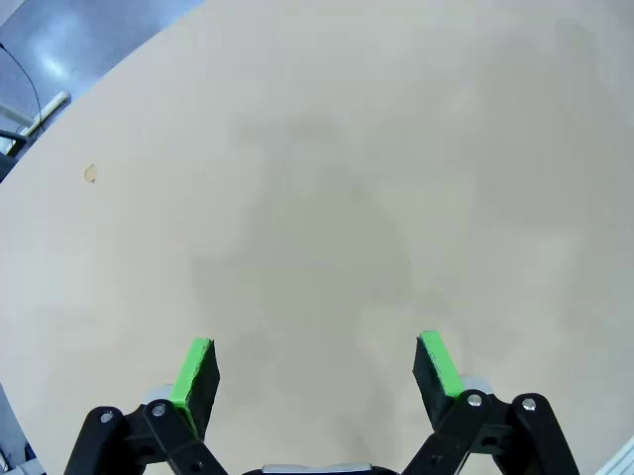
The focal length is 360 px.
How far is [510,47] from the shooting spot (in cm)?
25.8

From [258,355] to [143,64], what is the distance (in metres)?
0.293

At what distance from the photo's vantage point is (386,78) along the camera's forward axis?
266 millimetres

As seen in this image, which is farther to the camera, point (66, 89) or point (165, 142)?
point (66, 89)

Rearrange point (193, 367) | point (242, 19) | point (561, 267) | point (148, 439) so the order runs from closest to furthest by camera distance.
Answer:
point (148, 439)
point (193, 367)
point (561, 267)
point (242, 19)

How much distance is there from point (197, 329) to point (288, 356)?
0.239ft

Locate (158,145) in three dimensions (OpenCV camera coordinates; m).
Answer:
(-0.135, -0.086, 0.281)

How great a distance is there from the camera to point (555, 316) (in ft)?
0.753

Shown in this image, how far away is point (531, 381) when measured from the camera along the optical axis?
0.742 ft

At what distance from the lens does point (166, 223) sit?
0.890 feet

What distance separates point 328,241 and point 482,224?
0.115 metres

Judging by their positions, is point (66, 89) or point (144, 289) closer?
point (144, 289)

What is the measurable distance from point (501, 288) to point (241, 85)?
0.263 meters

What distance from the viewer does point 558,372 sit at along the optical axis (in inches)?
8.81

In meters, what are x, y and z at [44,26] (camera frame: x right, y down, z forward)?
(-1.773, -1.436, 1.525)

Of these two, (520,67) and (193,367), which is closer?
(193,367)

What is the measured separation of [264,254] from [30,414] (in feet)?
1.058

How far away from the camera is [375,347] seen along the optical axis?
0.243 metres

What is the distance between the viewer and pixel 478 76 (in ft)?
0.845

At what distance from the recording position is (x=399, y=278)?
0.810 feet

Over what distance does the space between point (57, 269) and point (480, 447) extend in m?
0.353

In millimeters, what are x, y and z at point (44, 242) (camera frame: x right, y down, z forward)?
(-269, -3, 286)

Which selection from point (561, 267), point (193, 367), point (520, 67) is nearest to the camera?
point (193, 367)
